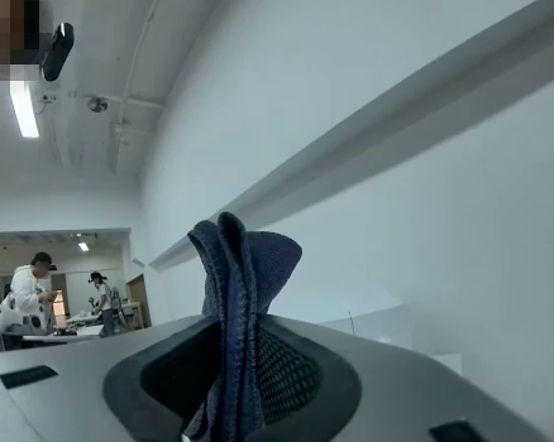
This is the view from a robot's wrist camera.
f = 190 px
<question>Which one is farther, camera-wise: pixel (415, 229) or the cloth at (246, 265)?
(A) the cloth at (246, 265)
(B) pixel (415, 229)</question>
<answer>(B)</answer>
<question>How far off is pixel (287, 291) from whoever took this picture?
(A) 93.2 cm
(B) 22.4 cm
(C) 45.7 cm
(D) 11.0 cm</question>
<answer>(A)</answer>
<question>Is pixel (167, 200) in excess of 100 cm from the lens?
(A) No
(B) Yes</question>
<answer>(B)</answer>
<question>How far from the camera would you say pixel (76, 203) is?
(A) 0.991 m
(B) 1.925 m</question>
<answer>(B)</answer>
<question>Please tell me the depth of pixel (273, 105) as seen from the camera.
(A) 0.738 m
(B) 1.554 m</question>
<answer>(A)</answer>
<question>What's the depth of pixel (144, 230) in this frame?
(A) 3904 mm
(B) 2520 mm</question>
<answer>(B)</answer>
